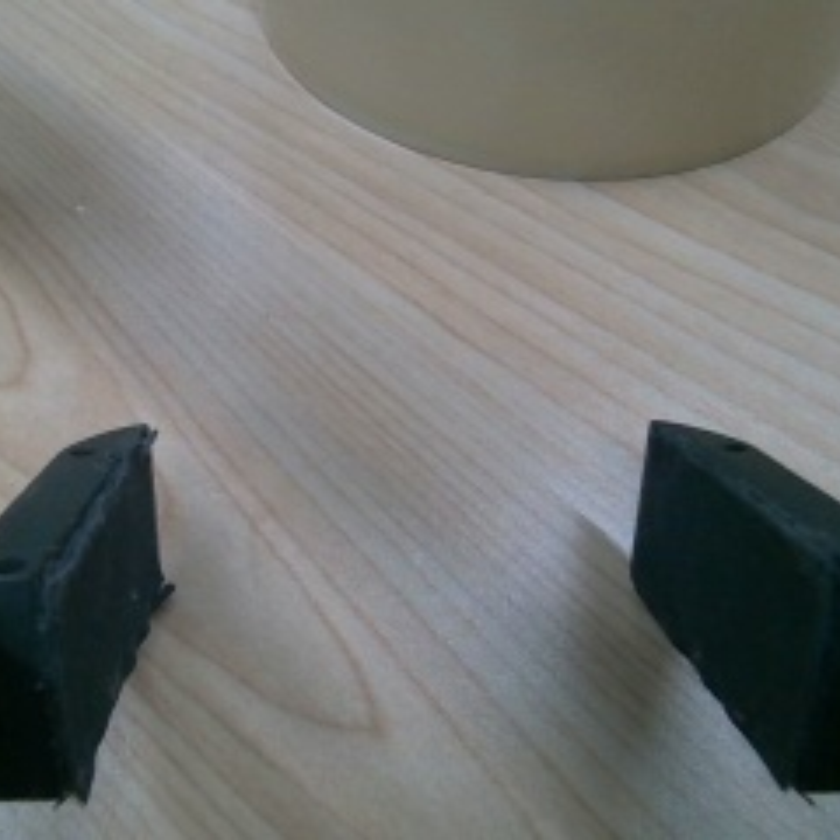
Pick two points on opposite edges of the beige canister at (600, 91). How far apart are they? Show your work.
Actual span: about 10.1 cm
Endpoints: (313, 91), (827, 91)
Span in the image = 827 - 313 = 514 px
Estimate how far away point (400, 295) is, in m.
0.13
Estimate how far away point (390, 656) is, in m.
0.10
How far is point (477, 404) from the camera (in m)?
0.12
